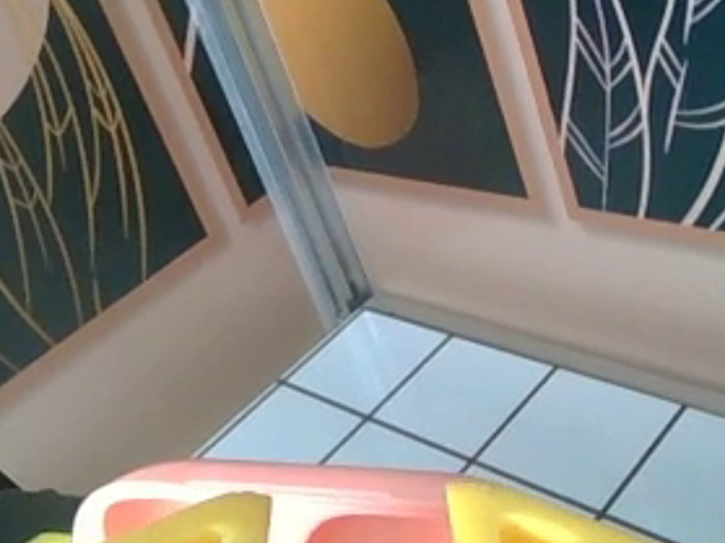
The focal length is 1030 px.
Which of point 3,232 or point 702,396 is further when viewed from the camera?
point 3,232

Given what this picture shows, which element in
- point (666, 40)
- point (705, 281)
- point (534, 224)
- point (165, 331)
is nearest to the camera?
point (666, 40)

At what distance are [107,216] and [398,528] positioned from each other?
69.9cm

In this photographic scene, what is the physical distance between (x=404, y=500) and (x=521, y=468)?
57.4 centimetres

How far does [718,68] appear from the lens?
541 millimetres

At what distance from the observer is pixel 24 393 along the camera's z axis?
2.494 feet

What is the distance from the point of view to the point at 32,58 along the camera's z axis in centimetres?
71.4

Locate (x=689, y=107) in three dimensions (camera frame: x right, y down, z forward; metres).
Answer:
(0.183, -0.092, 0.571)

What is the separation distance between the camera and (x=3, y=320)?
29.08 inches

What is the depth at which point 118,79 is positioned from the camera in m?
0.762

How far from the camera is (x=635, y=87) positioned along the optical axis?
588 millimetres

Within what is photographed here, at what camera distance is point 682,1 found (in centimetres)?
53.0

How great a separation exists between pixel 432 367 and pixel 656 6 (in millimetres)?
338

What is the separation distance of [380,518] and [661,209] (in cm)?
55.4

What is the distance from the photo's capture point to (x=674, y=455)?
0.634 metres

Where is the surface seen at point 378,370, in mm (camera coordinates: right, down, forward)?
(12, 74, 802)

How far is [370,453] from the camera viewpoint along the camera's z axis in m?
0.726

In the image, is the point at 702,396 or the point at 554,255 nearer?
the point at 702,396

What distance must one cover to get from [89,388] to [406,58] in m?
0.349

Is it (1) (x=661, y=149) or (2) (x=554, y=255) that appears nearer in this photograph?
(1) (x=661, y=149)

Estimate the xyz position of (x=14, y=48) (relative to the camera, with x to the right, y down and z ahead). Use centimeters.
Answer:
(-24.5, -15.7, 70.4)

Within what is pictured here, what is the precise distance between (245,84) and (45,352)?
260 mm

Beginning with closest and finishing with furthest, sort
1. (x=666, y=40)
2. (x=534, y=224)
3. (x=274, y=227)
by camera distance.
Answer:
(x=666, y=40) < (x=534, y=224) < (x=274, y=227)
